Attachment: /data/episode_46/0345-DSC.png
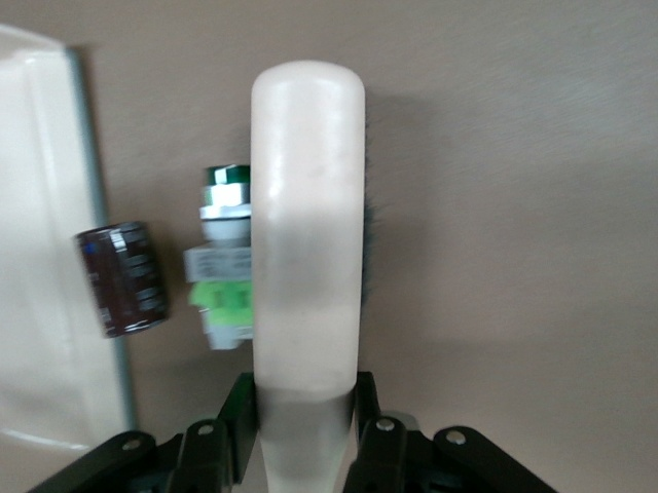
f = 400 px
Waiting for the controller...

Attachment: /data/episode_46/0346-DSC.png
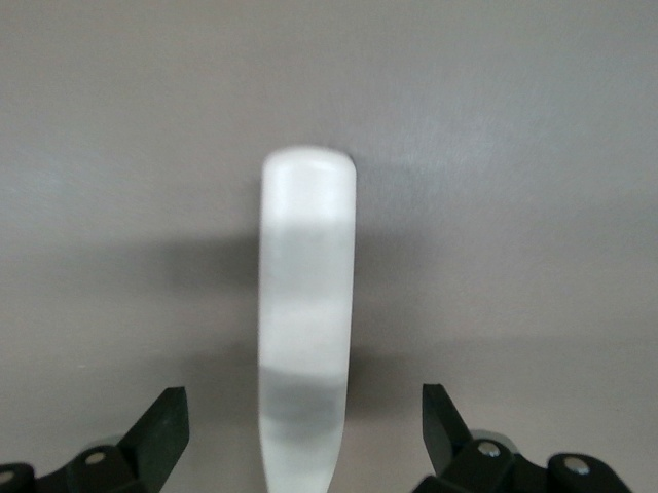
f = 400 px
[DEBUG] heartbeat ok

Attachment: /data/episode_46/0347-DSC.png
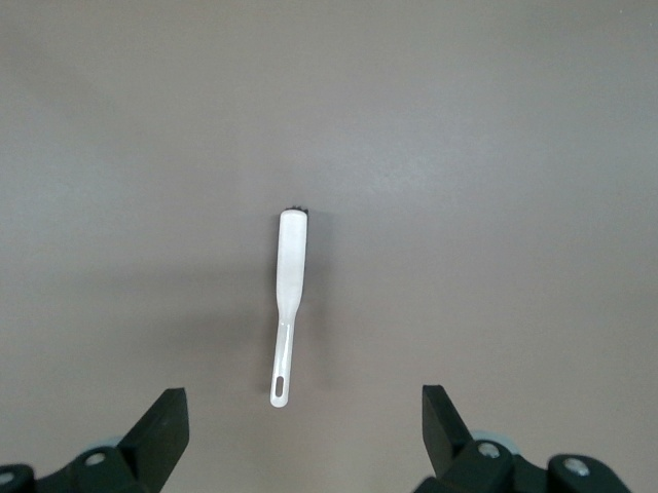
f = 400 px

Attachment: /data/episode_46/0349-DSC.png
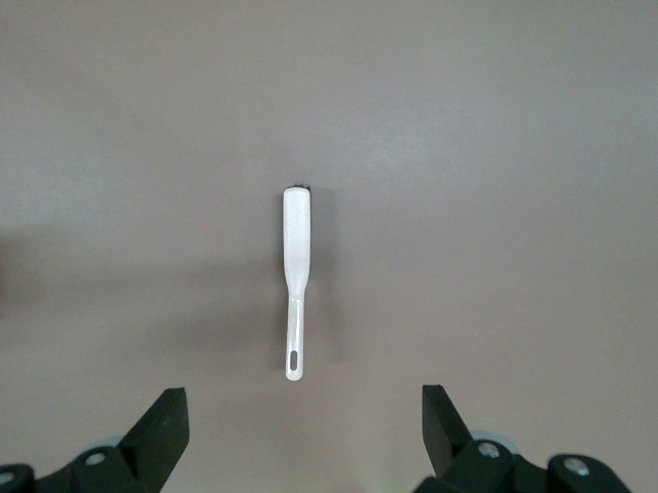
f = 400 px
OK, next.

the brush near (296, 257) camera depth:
0.576 m
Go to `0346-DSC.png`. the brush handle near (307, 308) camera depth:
0.163 m
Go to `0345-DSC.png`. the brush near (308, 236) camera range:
0.121 m
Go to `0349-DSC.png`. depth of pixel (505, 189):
0.602 m
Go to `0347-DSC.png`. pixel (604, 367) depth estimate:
0.623 m
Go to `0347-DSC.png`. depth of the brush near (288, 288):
0.568 m
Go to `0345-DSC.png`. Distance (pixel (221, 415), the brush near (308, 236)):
0.064 m
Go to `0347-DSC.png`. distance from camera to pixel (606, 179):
0.591 m
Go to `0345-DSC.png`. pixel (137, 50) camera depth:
0.177 m
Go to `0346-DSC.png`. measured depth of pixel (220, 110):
0.198 m
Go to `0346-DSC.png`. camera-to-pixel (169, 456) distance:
0.131 m
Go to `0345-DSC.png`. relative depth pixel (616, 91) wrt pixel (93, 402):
-0.072 m
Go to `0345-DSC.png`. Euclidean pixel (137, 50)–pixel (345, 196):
0.129 m
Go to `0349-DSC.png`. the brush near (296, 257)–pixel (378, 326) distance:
0.177 m
